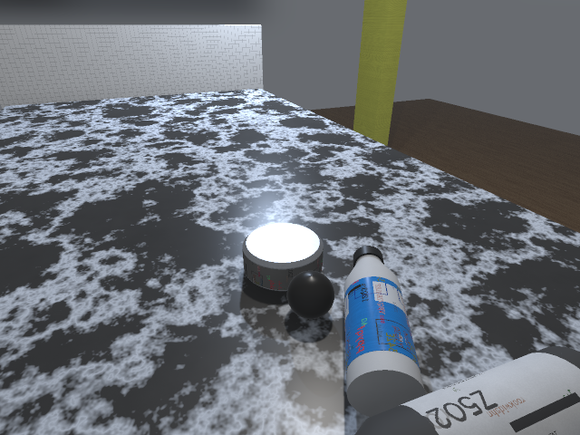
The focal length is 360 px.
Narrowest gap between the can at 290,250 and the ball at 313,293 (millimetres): 9
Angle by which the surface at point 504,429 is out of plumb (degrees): 73
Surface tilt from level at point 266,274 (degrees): 90
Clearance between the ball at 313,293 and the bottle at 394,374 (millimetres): 9
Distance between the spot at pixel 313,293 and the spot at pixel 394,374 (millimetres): 99
